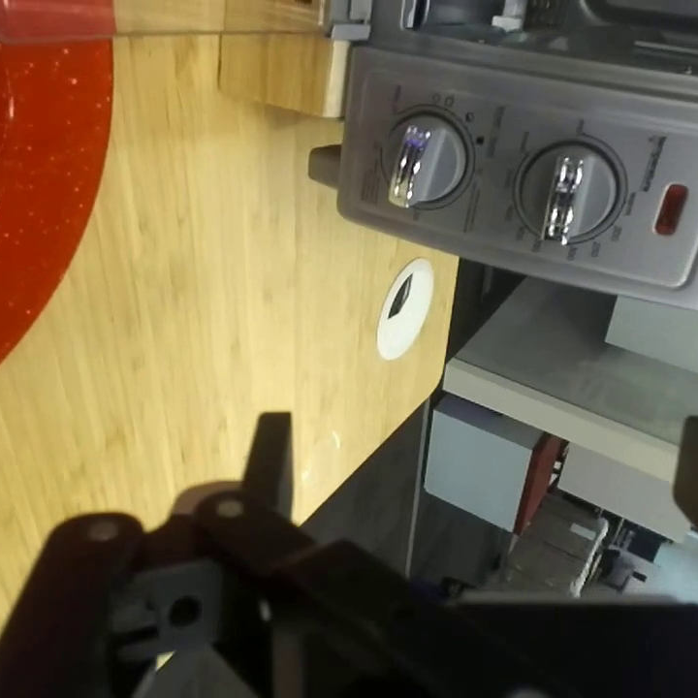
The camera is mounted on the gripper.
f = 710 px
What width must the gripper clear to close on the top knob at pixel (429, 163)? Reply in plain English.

The top knob at pixel (429, 163) measures 30 mm across.

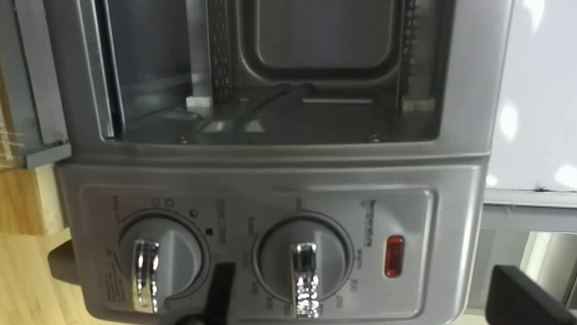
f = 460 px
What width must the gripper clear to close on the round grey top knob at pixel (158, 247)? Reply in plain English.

The round grey top knob at pixel (158, 247) measures 30 mm across.

